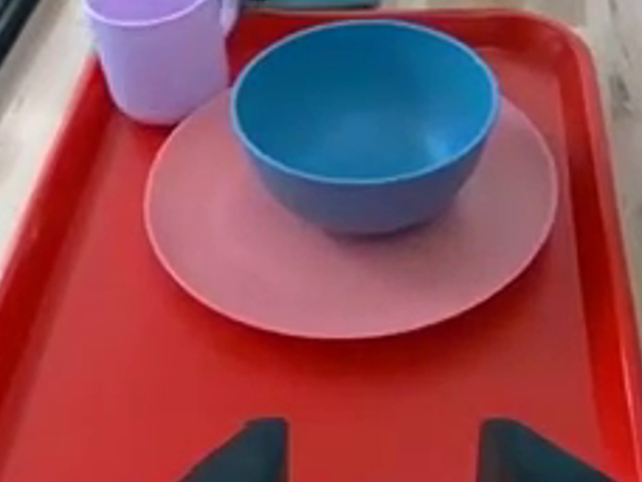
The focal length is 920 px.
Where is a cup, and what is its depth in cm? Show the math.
Location: (159, 1)
Edge pixels: (97, 38), (223, 38)
Span in the image = 223 - 97 = 126 px
Real span ≈ 8.1 cm
Distance = focal length * real span / span in the image = 920 * 8.1 / 126 = 59.1 cm
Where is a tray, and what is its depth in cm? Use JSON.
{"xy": [116, 381], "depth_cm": 49.3}
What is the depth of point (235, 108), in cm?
51.5
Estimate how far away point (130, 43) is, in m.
0.574
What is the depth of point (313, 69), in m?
0.563
